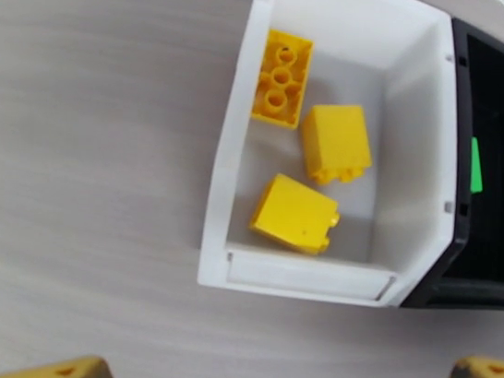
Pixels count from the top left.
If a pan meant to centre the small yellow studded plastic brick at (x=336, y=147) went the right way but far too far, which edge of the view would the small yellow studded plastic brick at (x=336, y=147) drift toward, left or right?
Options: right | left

left

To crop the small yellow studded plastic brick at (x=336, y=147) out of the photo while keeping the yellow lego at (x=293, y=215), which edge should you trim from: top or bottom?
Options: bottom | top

top

